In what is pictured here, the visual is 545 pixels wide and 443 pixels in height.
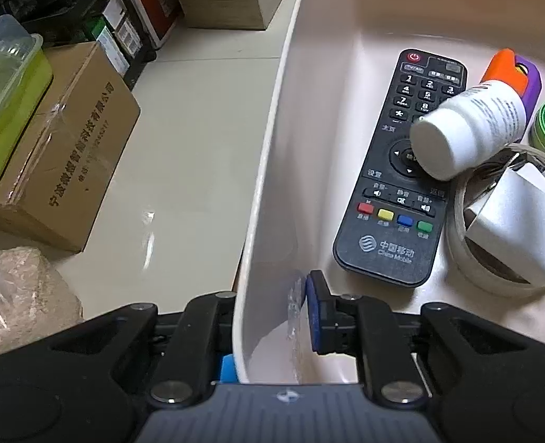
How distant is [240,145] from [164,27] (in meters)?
0.479

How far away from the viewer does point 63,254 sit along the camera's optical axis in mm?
769

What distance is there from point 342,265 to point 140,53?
0.962m

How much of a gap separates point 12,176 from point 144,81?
0.479 metres

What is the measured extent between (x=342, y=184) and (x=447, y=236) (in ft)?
0.216

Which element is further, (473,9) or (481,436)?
(473,9)

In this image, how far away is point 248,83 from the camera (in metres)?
0.881

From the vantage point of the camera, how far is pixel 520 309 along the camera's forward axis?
0.178m

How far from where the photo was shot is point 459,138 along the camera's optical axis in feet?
0.560

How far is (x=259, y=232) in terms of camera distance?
9.5cm

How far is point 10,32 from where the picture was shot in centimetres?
57.6

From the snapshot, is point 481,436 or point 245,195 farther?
point 245,195

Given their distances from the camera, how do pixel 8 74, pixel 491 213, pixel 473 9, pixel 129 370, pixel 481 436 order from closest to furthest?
1. pixel 481 436
2. pixel 129 370
3. pixel 491 213
4. pixel 473 9
5. pixel 8 74

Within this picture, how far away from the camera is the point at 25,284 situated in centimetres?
59.9

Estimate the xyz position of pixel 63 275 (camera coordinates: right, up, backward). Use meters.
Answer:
(-0.446, -0.122, -0.749)

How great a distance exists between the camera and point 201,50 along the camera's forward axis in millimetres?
961

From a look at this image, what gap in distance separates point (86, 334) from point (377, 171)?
164 mm

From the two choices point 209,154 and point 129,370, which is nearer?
point 129,370

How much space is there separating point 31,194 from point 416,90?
0.650 m

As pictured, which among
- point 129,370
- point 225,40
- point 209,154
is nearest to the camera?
point 129,370

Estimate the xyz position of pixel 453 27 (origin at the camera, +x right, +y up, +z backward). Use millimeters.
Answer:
(139, 148, -252)

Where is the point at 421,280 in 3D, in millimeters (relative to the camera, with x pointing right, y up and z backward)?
(69, -28, -172)

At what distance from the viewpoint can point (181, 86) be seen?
2.994 feet
